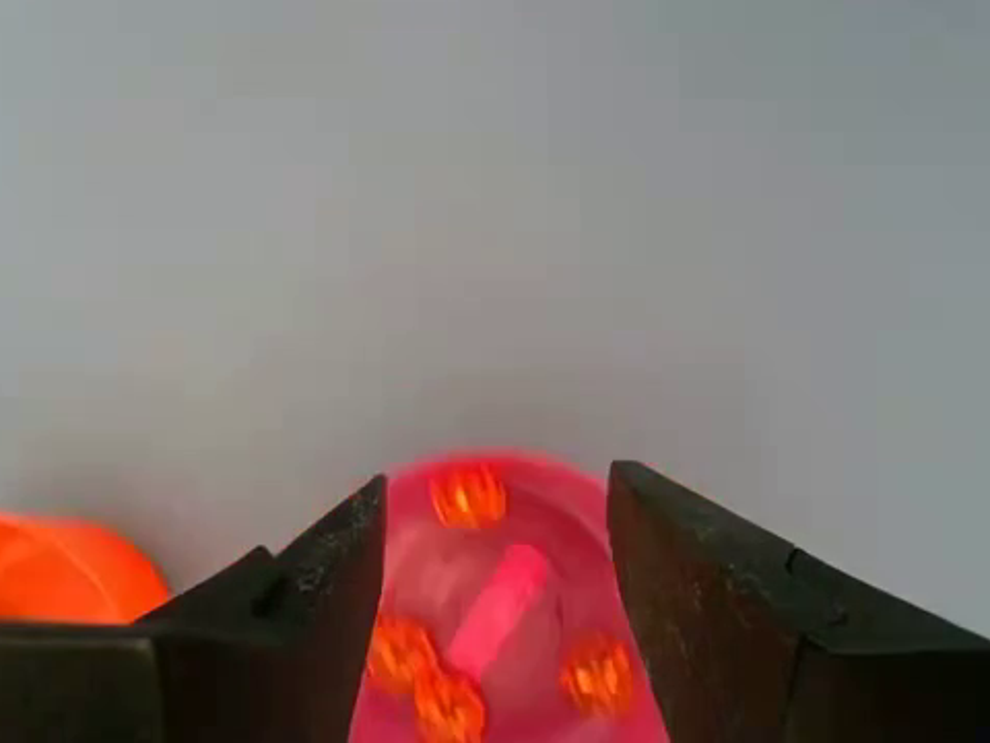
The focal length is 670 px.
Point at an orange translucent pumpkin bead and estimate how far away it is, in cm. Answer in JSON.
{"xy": [403, 659], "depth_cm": 22.8}
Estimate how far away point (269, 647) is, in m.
0.05
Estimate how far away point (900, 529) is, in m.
0.21
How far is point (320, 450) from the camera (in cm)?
24.5
